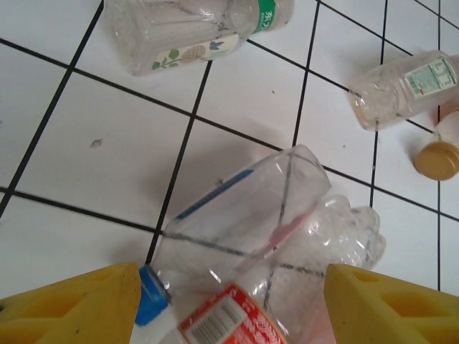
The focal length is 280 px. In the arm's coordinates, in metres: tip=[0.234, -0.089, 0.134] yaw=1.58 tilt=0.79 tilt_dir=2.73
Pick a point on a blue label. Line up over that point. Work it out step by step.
Blue label: pixel (246, 172)
Where the gripper would land: (167, 260)
Error right in the picture ≈ 0.049 m
Error up in the picture ≈ 0.062 m
Picture right, in the arm's axes = (cos(yaw), sin(yaw)) = (cos(1.58), sin(1.58)) = (-0.009, 1.000)
Picture up, in the arm's axes = (-sin(yaw), cos(yaw)) = (-1.000, -0.009)
Move = error right * picture right + error up * picture up = 0.049 * (-0.009, 1.000) + 0.062 * (-1.000, -0.009) = (-0.062, 0.048) m
Goal = tip + move = (0.234, -0.089) + (-0.062, 0.048) = (0.172, -0.041) m
Distance to move = sqrt((-0.062)^2 + 0.048^2) = 0.078 m
Lined up already (within 0.02 m)? 0.078 >= 0.02, so no
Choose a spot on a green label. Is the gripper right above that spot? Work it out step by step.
Green label: pixel (435, 77)
Where the gripper would land: (167, 260)
Error right in the picture ≈ 0.245 m
Error up in the picture ≈ 0.172 m
Picture right, in the arm's axes = (cos(yaw), sin(yaw)) = (cos(1.58), sin(1.58)) = (-0.009, 1.000)
Picture up, in the arm's axes = (-sin(yaw), cos(yaw)) = (-1.000, -0.009)
Move = error right * picture right + error up * picture up = 0.245 * (-0.009, 1.000) + 0.172 * (-1.000, -0.009) = (-0.174, 0.243) m
Goal = tip + move = (0.234, -0.089) + (-0.174, 0.243) = (0.060, 0.154) m
Distance to move = sqrt((-0.174)^2 + 0.243^2) = 0.299 m
Lined up (within 0.02 m)? 0.299 >= 0.02, so no
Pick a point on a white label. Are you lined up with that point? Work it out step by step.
White label: pixel (214, 49)
Where the gripper would land: (167, 260)
Error right in the picture ≈ 0.024 m
Error up in the picture ≈ 0.163 m
Picture right, in the arm's axes = (cos(yaw), sin(yaw)) = (cos(1.58), sin(1.58)) = (-0.009, 1.000)
Picture up, in the arm's axes = (-sin(yaw), cos(yaw)) = (-1.000, -0.009)
Move = error right * picture right + error up * picture up = 0.024 * (-0.009, 1.000) + 0.163 * (-1.000, -0.009) = (-0.163, 0.023) m
Goal = tip + move = (0.234, -0.089) + (-0.163, 0.023) = (0.071, -0.066) m
Distance to move = sqrt((-0.163)^2 + 0.023^2) = 0.165 m
Lined up (within 0.02 m)? 0.165 >= 0.02, so no
